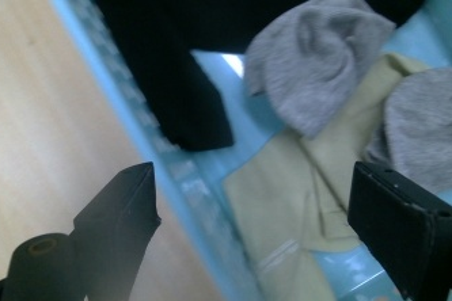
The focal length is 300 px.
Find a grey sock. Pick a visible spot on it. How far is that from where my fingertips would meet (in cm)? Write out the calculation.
Where the fingertips would meet: at (249, 179), depth ≈ 11.2 cm
Grey sock: at (314, 52), depth ≈ 16.3 cm
Forward = object depth − fingertip depth = 16.3 − 11.2 = 5.1 cm
Right of the fingertips ≈ 4.0 cm
Down from the fingertips ≈ -6.8 cm
Total distance = √(forward² + right² + down²) = √(5.1² + 4.0² + (-6.8)²) = 9.4 cm
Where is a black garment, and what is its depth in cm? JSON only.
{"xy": [159, 29], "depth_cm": 18.3}
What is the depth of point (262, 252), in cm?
19.9
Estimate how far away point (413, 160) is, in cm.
16.3
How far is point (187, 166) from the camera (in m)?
0.178
